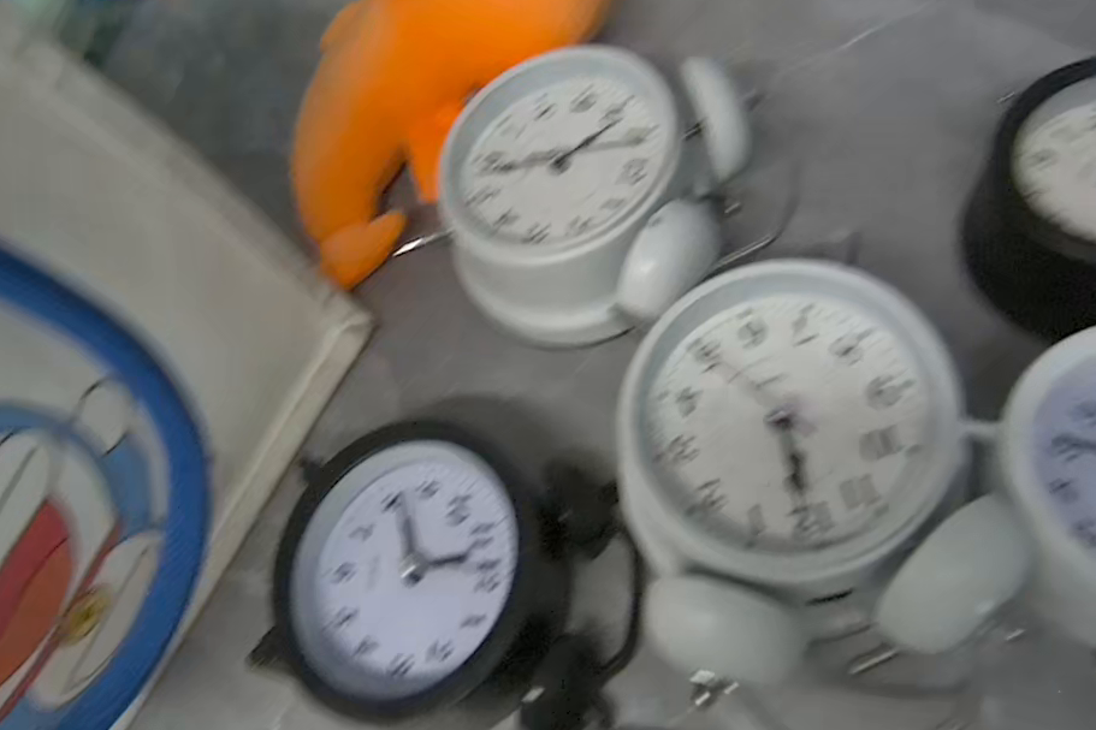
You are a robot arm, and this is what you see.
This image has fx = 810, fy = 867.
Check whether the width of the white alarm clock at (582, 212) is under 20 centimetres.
Yes

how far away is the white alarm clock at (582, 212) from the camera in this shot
About 30 centimetres

